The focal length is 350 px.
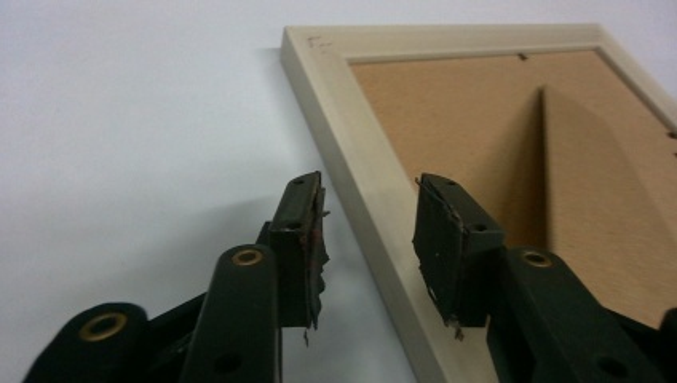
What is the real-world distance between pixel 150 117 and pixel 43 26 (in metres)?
0.07

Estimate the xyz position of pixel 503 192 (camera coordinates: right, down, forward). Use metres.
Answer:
(0.081, 0.000, 0.169)

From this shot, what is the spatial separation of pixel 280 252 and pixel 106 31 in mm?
157

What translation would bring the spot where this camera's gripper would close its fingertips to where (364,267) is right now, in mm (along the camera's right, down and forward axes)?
(1, 22, 24)

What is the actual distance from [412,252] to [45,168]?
13.6 centimetres

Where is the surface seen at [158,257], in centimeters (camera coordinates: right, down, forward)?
(-6.2, 2.3, 11.9)

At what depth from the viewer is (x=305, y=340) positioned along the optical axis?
0.389 feet

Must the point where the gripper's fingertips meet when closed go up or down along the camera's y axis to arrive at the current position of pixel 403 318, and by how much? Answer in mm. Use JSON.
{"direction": "down", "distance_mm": 37}

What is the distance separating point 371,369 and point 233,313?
80mm

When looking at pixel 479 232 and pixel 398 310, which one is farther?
pixel 398 310

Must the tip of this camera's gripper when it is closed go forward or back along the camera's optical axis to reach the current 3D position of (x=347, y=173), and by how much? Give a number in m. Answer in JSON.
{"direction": "forward", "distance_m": 0.026}

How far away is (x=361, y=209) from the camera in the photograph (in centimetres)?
13.5

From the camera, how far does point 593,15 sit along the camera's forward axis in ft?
1.03

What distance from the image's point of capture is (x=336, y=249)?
13.8 cm

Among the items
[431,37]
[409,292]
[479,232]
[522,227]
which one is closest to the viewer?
[479,232]

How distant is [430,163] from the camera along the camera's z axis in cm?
16.4

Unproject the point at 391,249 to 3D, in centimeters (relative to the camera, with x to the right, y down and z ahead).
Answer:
(1.9, 2.0, 12.3)

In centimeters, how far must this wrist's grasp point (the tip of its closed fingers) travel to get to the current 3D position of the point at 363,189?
2.3

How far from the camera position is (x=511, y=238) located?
0.16m

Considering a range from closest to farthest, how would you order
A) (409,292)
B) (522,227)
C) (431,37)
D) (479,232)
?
(479,232) → (409,292) → (522,227) → (431,37)

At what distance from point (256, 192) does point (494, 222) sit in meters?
0.09

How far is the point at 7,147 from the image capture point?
12.4 centimetres

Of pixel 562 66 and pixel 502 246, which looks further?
pixel 562 66

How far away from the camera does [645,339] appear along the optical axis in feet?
0.19

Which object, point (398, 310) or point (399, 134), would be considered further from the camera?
point (399, 134)

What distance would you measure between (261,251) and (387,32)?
0.16 meters

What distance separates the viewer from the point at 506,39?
21.6 centimetres
